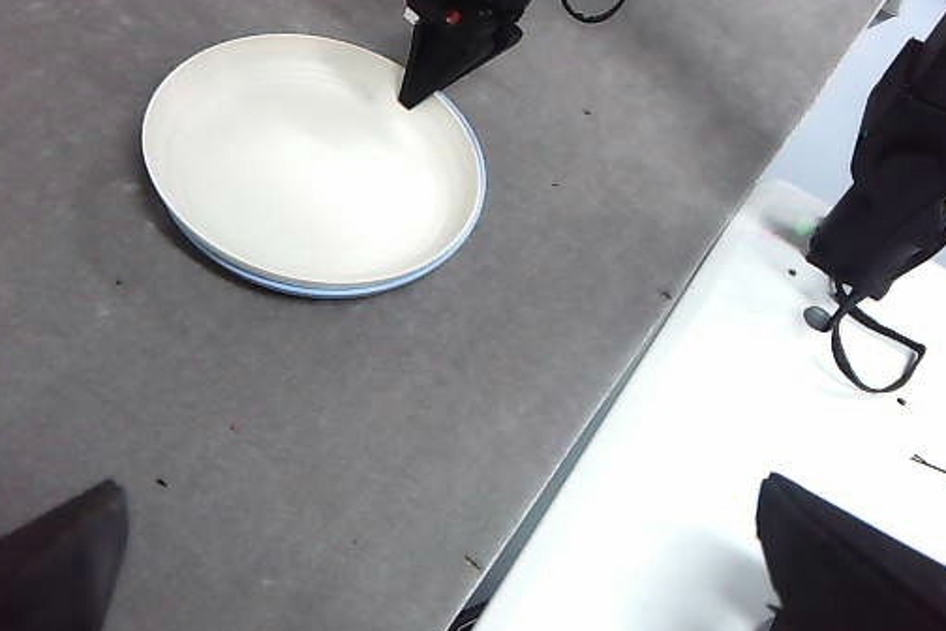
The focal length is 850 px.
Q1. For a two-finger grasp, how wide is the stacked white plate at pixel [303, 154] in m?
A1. 0.205 m

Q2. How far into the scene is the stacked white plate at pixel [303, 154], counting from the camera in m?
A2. 0.545 m

